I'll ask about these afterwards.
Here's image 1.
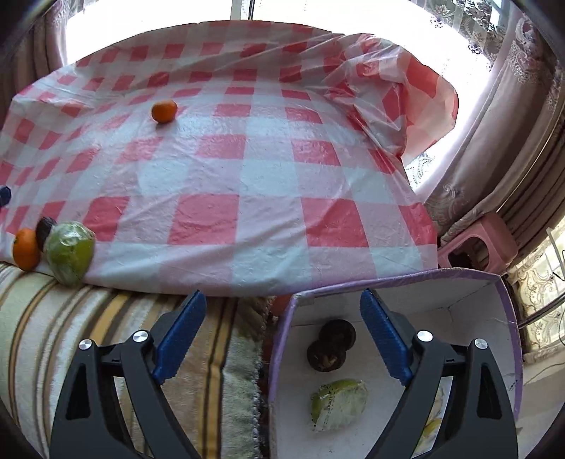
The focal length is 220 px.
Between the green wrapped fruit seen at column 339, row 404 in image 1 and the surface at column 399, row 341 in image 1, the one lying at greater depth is the green wrapped fruit seen at column 339, row 404 in image 1.
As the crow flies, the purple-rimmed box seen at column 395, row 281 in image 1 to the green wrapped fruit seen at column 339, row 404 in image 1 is 0.126 m.
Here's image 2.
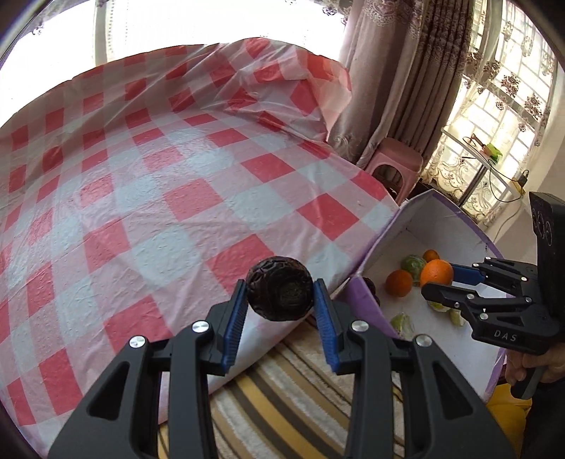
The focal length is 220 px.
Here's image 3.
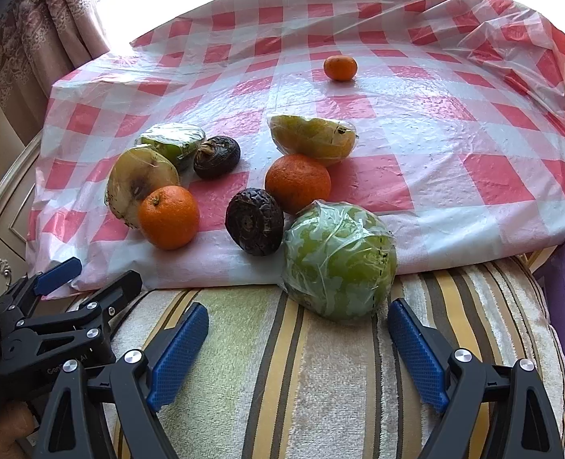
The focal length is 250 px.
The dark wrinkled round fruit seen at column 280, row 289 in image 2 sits 0.112 m from the camera.
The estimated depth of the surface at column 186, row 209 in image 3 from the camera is 0.151 m.
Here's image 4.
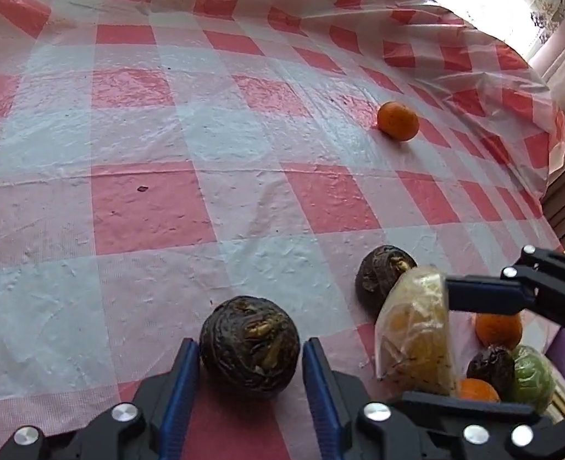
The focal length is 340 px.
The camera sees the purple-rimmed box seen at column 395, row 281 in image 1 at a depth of 0.162 m.
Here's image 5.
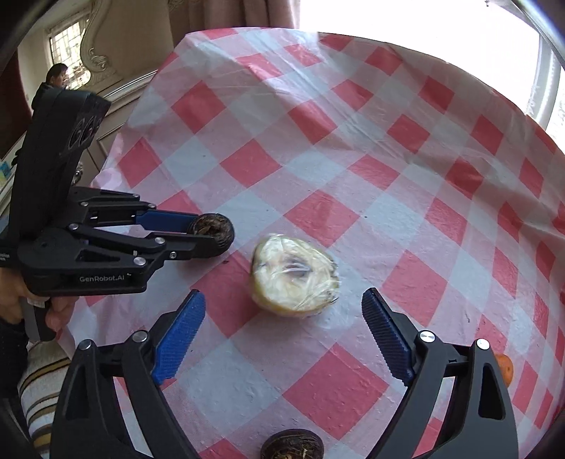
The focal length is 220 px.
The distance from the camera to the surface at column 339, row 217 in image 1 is 0.196 m.
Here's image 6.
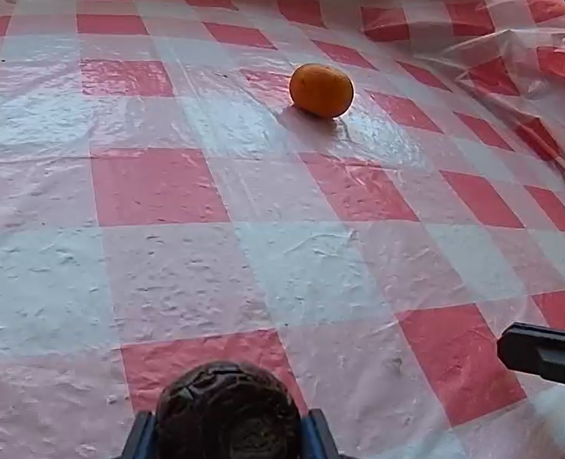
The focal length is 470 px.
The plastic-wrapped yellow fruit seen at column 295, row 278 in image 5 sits 0.136 m from the camera.
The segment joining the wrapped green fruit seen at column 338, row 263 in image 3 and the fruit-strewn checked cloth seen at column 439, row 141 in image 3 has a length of 0.158 m.
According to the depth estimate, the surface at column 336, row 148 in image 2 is 1.099 m from the camera.
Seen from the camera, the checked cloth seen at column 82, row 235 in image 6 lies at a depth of 0.173 m.
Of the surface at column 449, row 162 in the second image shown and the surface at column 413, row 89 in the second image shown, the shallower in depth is the surface at column 413, row 89 in the second image shown.
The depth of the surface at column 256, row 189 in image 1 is 0.201 m.
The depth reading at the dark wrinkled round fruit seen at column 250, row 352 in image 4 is 0.109 m.
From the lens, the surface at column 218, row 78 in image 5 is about 0.225 m away.
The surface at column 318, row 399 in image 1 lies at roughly 0.157 m from the camera.
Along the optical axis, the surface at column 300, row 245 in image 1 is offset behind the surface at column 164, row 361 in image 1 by 0.111 m.
